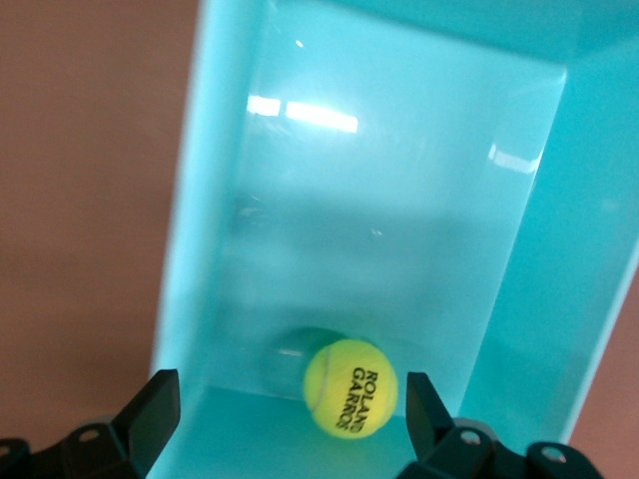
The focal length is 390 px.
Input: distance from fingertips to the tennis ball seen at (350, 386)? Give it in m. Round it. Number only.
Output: 0.12
